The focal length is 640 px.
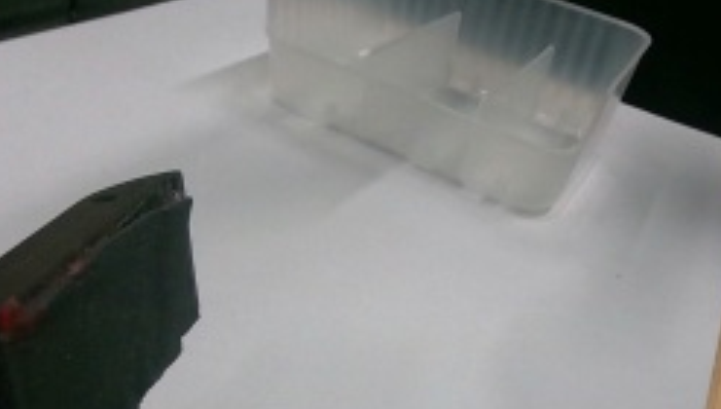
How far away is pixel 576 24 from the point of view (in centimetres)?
42.8

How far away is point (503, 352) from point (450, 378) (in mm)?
31

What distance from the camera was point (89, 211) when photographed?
78mm

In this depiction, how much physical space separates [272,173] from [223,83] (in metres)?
0.120

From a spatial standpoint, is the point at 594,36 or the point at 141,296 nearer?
the point at 141,296

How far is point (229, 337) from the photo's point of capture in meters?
0.282

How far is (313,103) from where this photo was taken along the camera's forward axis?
0.431 m

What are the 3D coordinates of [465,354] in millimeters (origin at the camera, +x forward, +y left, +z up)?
(285, -48, -68)

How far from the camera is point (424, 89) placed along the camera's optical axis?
476mm

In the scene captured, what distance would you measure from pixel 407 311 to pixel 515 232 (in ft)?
0.318

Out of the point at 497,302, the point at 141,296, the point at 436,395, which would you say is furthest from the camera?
the point at 497,302

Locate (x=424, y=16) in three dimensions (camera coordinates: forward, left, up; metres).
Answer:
(0.494, -0.051, 0.149)

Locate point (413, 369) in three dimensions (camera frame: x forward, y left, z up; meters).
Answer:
(0.277, -0.023, -0.071)

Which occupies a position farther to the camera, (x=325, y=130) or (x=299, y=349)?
(x=325, y=130)

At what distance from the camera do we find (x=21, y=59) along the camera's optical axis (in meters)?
0.463

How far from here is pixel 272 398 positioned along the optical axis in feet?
0.849

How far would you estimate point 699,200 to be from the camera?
16.33 inches

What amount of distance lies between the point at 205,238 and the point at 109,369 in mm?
265

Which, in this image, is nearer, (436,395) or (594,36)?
(436,395)

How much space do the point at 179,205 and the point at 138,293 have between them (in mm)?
12

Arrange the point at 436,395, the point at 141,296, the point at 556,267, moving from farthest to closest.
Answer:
the point at 556,267 → the point at 436,395 → the point at 141,296

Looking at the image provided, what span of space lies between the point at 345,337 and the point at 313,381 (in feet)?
0.091

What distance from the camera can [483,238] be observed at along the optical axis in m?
0.356
